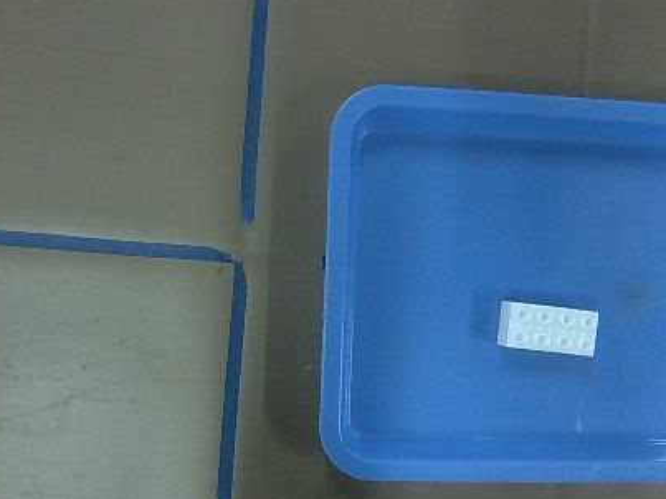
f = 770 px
Question: Camera distance of the point at column 4, row 164? Round it.
Answer: 51 centimeters

Question: Quick check: how far is the point at column 128, row 372 from the point at column 590, row 189? Round it.
Answer: 36 centimeters

Question: Does the point at column 465, row 313 fall at a range of less than 24 centimeters from the camera? (yes/no)
Answer: no

Question: Estimate the camera's range to the point at column 212, row 45. Round it.
Answer: 53 centimeters

Question: Less than 100 centimeters from the camera: is that where the point at column 103, row 245 is? (yes/no)
Answer: yes

